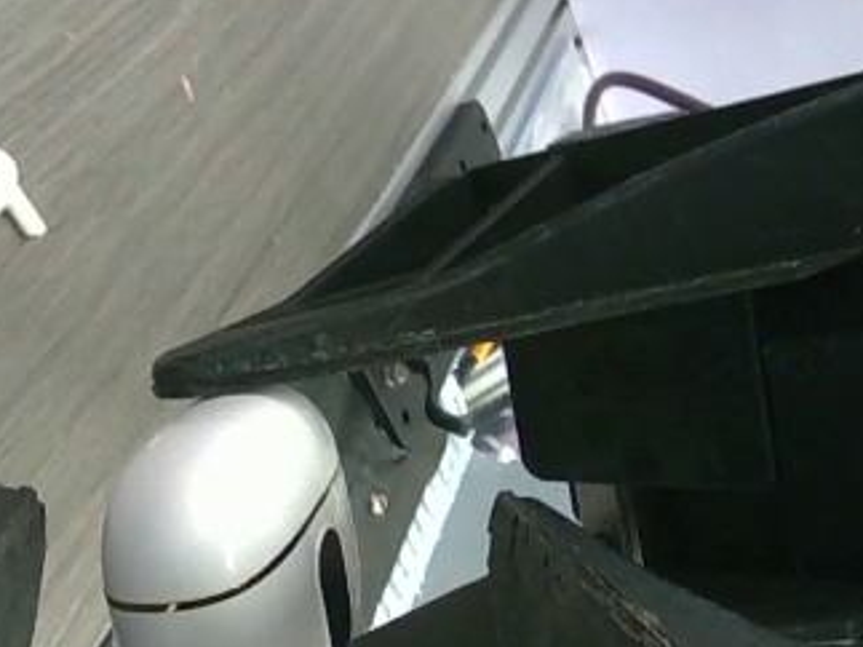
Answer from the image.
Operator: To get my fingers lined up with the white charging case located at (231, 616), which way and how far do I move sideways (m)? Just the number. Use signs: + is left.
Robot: 0.003
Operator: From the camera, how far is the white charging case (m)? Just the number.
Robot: 0.118
